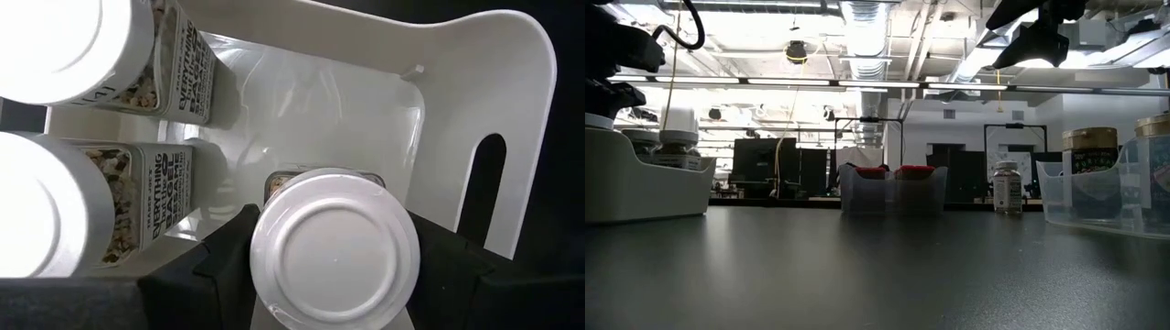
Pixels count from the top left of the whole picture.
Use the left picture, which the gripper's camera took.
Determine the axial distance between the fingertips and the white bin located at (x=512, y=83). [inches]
Roughly 1.0 in.
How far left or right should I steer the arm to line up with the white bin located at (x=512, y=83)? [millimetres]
Right by 77 mm.
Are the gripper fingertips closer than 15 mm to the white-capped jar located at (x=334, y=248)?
No.
